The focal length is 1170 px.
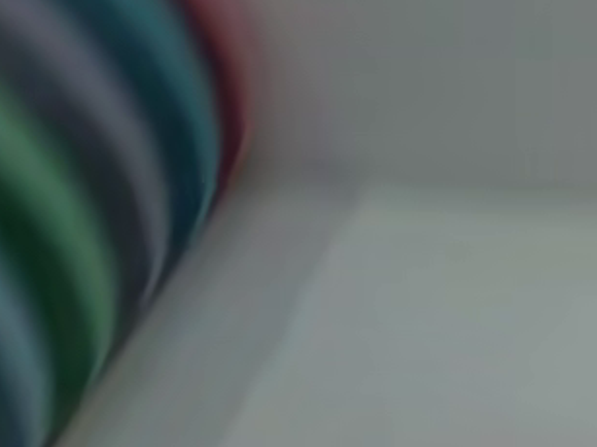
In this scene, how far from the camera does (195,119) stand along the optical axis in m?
0.41

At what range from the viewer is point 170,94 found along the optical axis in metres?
0.39

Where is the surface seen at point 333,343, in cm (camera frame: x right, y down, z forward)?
(1.3, 4.4, 44.2)

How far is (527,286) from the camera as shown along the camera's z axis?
43.9cm

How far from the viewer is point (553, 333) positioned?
16.63 inches

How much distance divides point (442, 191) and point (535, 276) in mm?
52

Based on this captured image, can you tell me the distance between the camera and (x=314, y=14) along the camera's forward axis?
1.386 ft

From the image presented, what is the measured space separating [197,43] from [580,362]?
0.573 feet

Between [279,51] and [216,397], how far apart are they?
129 mm

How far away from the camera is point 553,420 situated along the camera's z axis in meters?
0.40

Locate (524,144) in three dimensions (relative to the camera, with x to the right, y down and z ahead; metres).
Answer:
(0.084, -0.029, 0.433)

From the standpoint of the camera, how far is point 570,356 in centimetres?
41.3

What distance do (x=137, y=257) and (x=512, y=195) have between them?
151 millimetres

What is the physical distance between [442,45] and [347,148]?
0.07 metres

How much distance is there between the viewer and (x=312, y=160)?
0.48m

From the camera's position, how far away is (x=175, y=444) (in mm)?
427

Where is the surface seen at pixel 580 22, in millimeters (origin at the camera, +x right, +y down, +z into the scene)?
(94, -67, 385)

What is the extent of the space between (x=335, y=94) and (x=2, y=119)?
142 millimetres
